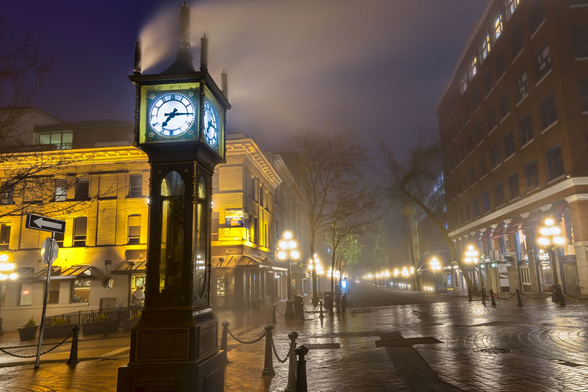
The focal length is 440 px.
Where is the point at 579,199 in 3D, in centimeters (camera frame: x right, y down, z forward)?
(1638, 17, 2503)

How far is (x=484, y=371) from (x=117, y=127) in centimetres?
3279

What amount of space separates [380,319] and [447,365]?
434 inches

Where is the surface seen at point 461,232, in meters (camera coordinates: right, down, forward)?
(19.32, 4.24, 50.19)

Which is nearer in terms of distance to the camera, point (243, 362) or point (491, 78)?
point (243, 362)

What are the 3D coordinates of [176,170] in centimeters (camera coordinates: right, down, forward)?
(-183, -40, 681)

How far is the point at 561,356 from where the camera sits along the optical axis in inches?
362

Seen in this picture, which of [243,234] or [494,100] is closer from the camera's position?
[243,234]

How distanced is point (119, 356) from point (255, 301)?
20734 mm

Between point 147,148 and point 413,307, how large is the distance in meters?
23.3

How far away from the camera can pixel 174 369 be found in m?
5.99

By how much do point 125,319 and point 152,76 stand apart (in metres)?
16.3

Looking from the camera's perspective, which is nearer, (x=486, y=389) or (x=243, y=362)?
(x=486, y=389)

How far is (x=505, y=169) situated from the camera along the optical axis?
36.4 meters

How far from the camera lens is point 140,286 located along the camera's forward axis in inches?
1141

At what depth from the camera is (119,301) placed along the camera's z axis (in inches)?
1145

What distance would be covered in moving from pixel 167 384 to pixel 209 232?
2425mm

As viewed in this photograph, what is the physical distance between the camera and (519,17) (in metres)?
31.7

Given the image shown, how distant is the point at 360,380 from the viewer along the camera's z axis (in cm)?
794

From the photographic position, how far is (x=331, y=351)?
1134cm

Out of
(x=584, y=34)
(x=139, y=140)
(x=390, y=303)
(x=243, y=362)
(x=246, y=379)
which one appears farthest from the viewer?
(x=390, y=303)

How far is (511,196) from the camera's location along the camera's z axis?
3588 cm

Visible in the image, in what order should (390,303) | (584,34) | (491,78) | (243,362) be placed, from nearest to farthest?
(243,362), (584,34), (390,303), (491,78)
